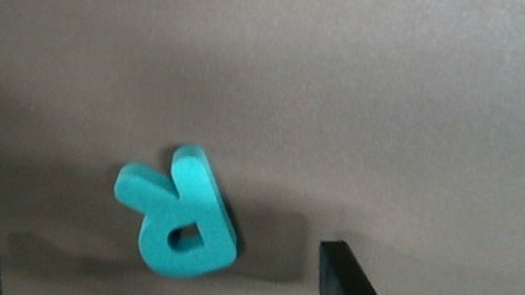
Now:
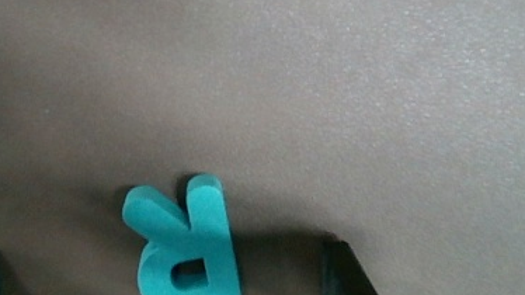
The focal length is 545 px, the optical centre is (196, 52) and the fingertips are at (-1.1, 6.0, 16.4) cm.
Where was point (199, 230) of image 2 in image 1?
[188, 199]
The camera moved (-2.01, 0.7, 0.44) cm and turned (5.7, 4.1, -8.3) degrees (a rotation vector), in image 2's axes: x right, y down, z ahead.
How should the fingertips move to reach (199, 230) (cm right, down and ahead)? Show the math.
Same point in image 1: (188, 199)
Lens distortion: small
Without the rotation = (188, 199) rotated by (-5.7, -4.1, 8.3) degrees = (122, 254)
Parallax in x = 122 - 199 = -77 px
Pixels from centre = 122 - 196 = -74 px
Depth = (focal length × move right - pixels from centre × move ahead) / parallax = (545 × (-2.01) - (-74) × 0.44) / (-77) = (-1095.45 - (-32.56)) / (-77) = -1062.89 / (-77) = 13.8 cm
Right of the camera = (x - centre x) × depth / focal length = (199 - 196) × 13.8 / 545 = 0.1 cm
Down from the camera = (y - centre y) × depth / focal length = (230 - 52) × 13.8 / 545 = 4.5 cm
From the fingertips = (right, down, depth) - fingertips = (0.1, 4.5, 13.8) - (-1.1, 6.0, 16.4) = (1.2, -1.5, -2.6) cm
If I closed now, would that point be between the fingertips? maybe
